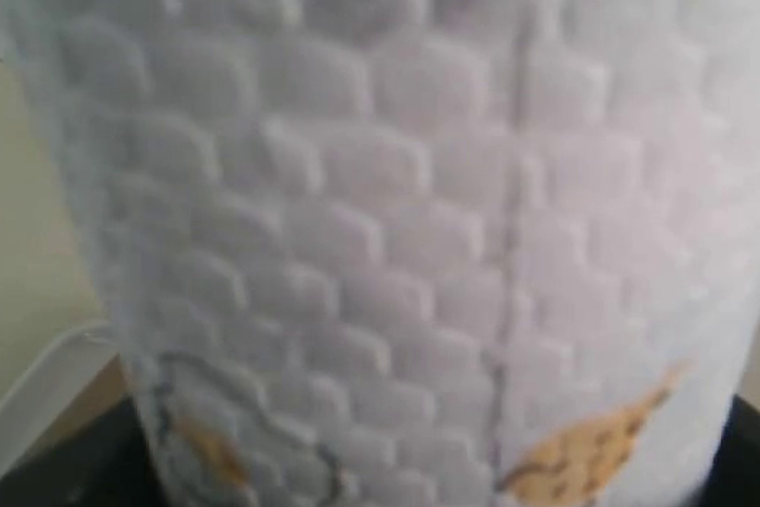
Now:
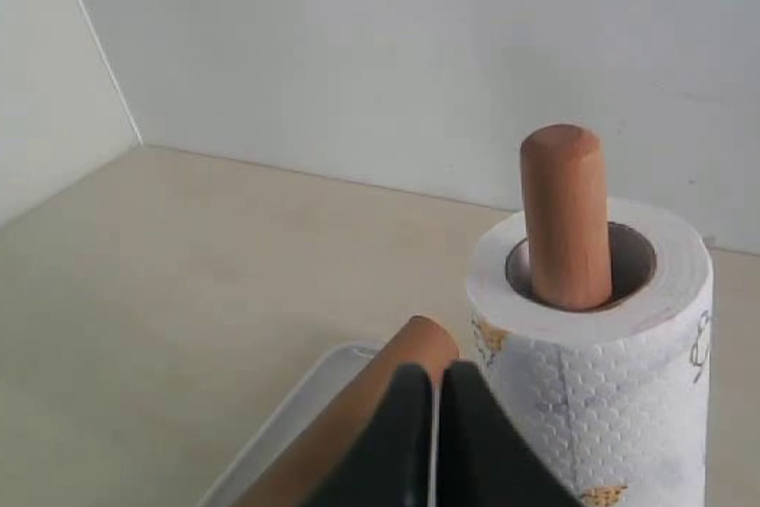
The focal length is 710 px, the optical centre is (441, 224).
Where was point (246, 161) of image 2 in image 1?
out of view
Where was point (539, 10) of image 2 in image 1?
out of view
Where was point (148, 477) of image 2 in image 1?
out of view
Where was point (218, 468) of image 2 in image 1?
out of view
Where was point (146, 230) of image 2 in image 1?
out of view
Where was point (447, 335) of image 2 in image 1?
hidden
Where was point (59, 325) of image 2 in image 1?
out of view
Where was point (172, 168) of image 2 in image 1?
out of view
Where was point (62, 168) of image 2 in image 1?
out of view
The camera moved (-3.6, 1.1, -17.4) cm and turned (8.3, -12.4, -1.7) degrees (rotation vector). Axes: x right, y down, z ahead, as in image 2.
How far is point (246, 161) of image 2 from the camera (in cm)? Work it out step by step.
In image 1: out of view, so can't triangulate
Depth by eye ≈ 100.1 cm
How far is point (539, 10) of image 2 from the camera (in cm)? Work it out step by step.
In image 1: out of view, so can't triangulate
Depth by eye ≈ 62.8 cm
